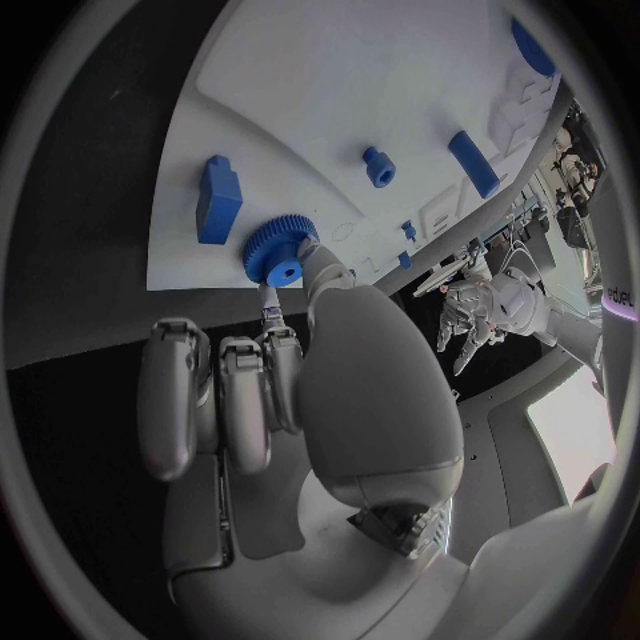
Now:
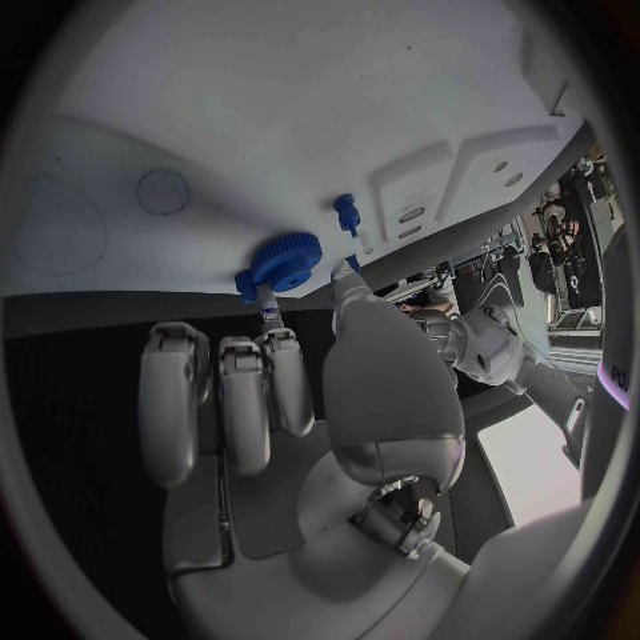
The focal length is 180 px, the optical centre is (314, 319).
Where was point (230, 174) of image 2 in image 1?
[368, 221]
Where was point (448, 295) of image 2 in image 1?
[483, 272]
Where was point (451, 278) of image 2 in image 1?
[482, 253]
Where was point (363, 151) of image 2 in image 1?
[417, 201]
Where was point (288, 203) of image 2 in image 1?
[383, 229]
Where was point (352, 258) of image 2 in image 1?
[405, 252]
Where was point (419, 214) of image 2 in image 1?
[444, 218]
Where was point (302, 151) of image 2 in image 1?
[395, 208]
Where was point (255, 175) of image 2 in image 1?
[376, 220]
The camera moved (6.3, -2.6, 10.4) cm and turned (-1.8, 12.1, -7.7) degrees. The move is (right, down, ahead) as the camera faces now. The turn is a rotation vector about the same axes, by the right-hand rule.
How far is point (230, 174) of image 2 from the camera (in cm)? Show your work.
Match in image 1: (368, 221)
Lens distortion: too large to triangulate
Depth by eye ≈ 6.1 cm
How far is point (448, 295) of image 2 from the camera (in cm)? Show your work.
Match in image 1: (483, 272)
Lens distortion: too large to triangulate
Depth by eye ≈ 133.3 cm
